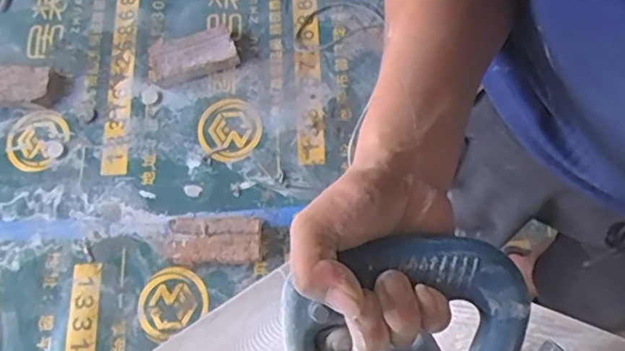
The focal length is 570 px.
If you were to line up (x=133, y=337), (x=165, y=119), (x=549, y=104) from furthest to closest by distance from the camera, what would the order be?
(x=165, y=119) → (x=133, y=337) → (x=549, y=104)

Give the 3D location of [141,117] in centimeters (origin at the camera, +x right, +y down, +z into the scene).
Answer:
(-43.5, -14.8, 143.9)

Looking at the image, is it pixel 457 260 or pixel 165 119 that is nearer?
pixel 457 260

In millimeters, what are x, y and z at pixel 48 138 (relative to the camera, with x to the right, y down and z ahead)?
(-657, -94, 1405)

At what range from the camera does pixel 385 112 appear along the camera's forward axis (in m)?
0.367

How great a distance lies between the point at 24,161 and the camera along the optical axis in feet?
4.535

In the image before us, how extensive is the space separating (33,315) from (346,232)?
1199mm

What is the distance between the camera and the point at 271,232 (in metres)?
1.345

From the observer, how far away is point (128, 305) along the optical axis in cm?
129.2

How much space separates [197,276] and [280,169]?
318 millimetres

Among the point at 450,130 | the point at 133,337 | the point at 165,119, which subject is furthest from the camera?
the point at 165,119

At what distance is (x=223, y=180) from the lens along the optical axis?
138.1 centimetres

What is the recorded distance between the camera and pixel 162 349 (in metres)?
1.219

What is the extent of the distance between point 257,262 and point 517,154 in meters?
0.848

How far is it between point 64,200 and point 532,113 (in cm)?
117.0

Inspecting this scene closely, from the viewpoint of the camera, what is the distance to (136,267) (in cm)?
132.0

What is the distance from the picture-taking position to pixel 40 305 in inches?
51.00

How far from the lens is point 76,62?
1.483m

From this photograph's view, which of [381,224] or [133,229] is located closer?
[381,224]

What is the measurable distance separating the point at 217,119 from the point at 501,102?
3.359 ft

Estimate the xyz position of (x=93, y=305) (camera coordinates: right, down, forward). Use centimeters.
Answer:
(-49.5, 29.3, 129.5)

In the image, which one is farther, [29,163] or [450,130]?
[29,163]

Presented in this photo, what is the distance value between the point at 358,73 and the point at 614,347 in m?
1.128
